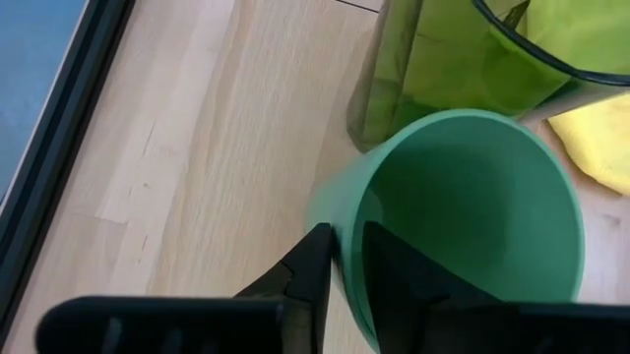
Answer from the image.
(1) Gripper-to-olive cup at 463,59 alignment offset, please. Use centimetres. Round it.
Solution: 4 centimetres right, then 6 centimetres up
(2) Find the distance between the olive cup at 463,59 and the camera. Use centimetres. Round it.
Solution: 11 centimetres
(3) Which way to the yellow cloth at 600,138 from the tool tip, left or right?
Solution: right
(4) distance camera the yellow cloth at 600,138
Use centimetres. Round it.
Solution: 31 centimetres
